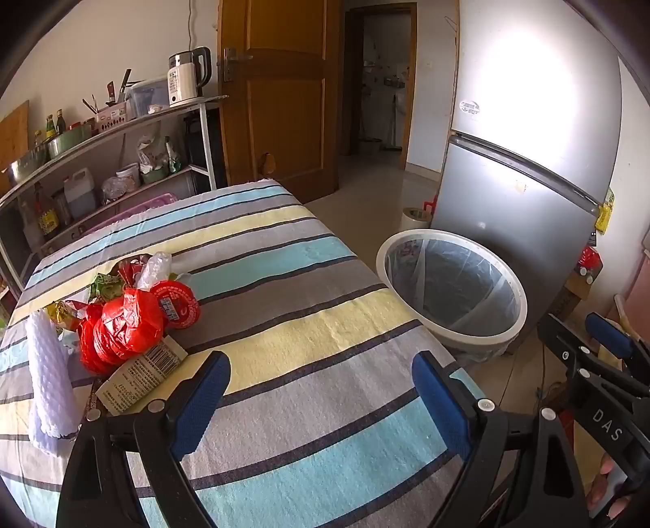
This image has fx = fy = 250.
- Taking the round red lid at (178, 304) as the closer one, how much farther is the counter at (309, 293) (centimetres)? A rough figure will do. Just the number.
= 5
- How do the lined bin at (450, 285) and the crumpled red plastic bag at (122, 329) compare, which is closer to the camera?
= crumpled red plastic bag
- Range to the barcoded wrapper at (141, 374) (centimetres)? A rough figure will do. Just the number.
= 14
- quick q: pixel (248, 347) under 8 cm from the cam? Write 1 for yes and 0 for no.
= 0
- Estimate how far from the lens pixel (267, 231) is. (Unit: centimetres) A rough figure will do. Just the number.
= 31
- Which lies at the greater depth: pixel (199, 472) or pixel (403, 339)?
= pixel (403, 339)
